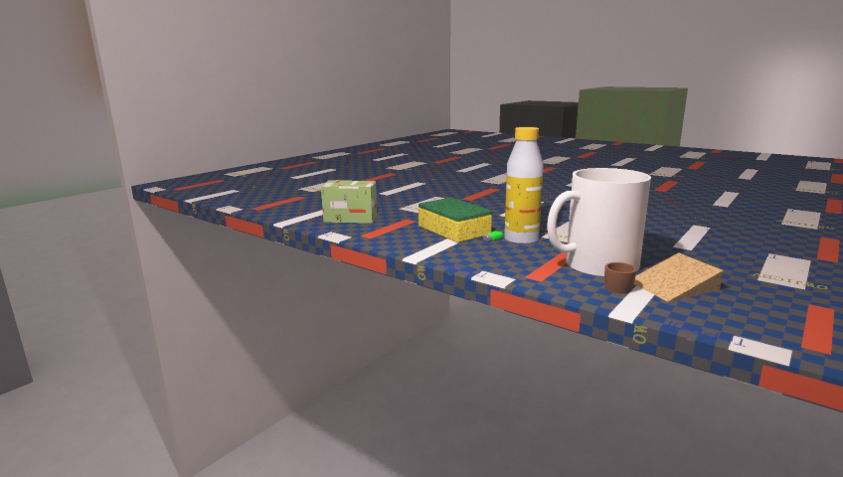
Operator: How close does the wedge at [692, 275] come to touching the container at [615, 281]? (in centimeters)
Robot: About 0.9 centimeters
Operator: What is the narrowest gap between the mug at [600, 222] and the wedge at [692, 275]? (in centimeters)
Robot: About 1.2 centimeters
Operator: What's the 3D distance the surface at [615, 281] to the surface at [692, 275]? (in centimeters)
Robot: About 8.5 centimeters
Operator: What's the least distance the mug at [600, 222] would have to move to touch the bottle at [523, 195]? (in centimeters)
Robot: About 6.2 centimeters
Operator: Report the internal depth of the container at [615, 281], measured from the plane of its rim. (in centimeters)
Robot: About 1.8 centimeters
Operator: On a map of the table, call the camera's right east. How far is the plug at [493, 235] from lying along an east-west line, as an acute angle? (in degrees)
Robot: About 37 deg
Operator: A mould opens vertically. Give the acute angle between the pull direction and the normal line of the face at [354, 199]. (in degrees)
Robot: About 90 deg
